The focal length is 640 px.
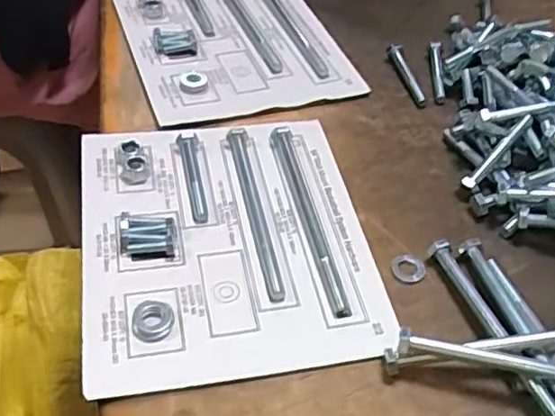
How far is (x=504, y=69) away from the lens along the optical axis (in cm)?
58.9

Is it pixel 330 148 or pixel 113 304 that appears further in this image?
pixel 330 148

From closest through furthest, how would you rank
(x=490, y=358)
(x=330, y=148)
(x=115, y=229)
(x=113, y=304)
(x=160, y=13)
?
(x=490, y=358), (x=113, y=304), (x=115, y=229), (x=330, y=148), (x=160, y=13)

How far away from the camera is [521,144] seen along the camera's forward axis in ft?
1.679

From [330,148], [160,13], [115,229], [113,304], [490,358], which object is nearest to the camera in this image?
[490,358]

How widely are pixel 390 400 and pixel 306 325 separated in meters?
0.068

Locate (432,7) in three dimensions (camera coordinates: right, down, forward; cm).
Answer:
(18.0, -23.3, 73.1)

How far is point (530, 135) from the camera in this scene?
505mm

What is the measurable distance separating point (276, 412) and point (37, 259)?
0.549 meters

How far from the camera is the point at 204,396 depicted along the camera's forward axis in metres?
0.364

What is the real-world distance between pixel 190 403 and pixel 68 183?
2.384ft

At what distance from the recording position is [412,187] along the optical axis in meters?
0.498

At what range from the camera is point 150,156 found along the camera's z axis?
0.489m

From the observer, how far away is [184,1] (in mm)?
685

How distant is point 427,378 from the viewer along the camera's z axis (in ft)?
1.245

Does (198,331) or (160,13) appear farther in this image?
(160,13)

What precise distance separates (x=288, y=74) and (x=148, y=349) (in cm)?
31.5

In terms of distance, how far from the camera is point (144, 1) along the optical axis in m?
0.659

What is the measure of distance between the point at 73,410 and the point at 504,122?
0.621m

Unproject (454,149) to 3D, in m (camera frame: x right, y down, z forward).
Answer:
(0.149, -0.050, 0.530)

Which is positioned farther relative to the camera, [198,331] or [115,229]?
[115,229]

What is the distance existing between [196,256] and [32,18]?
32.64 inches

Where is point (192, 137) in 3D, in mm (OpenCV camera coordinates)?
(-68, -56, 509)
